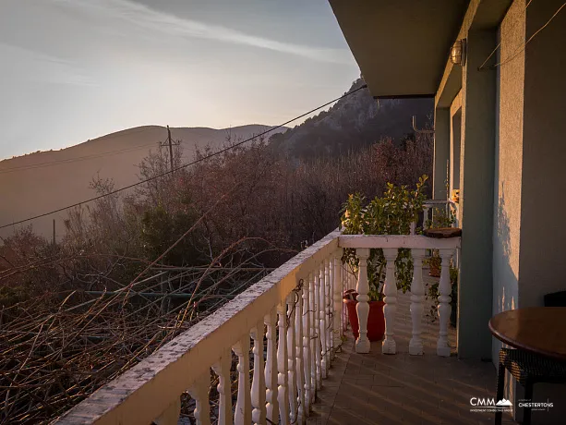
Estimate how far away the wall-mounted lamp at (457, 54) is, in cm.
389.3
